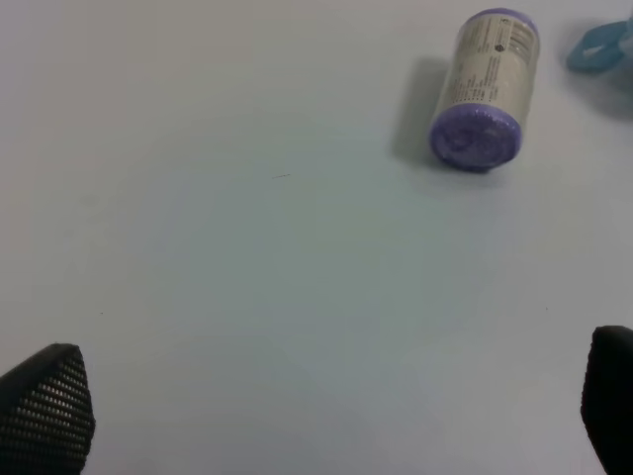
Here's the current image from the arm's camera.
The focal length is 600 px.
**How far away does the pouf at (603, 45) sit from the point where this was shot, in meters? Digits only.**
0.488

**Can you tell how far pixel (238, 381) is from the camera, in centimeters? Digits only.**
37.3

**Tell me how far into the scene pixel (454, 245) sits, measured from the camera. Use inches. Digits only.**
16.6

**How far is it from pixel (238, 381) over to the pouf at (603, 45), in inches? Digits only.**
15.2

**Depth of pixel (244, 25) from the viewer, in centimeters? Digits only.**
55.5

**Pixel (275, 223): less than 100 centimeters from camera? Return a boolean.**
true

